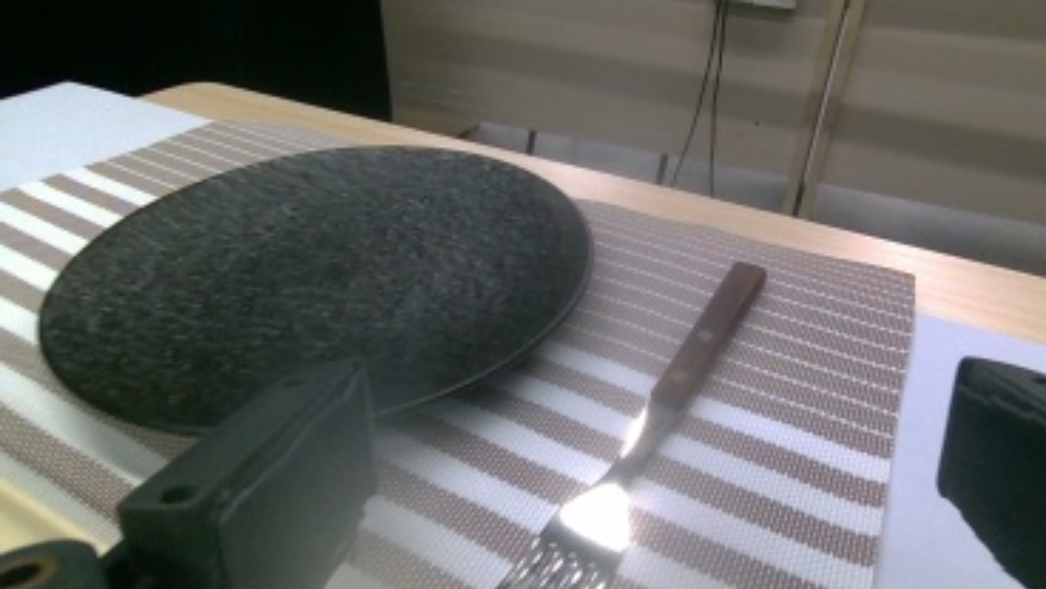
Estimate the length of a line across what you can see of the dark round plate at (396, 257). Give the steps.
Physical span: about 19.8 cm
Edges: (41, 315), (589, 255)
Span in pixels = sqrt((589 - 41)^2 + (315 - 255)^2) = 551 px
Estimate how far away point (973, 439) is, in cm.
8.5
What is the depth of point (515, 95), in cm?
146.4
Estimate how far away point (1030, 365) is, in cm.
24.8
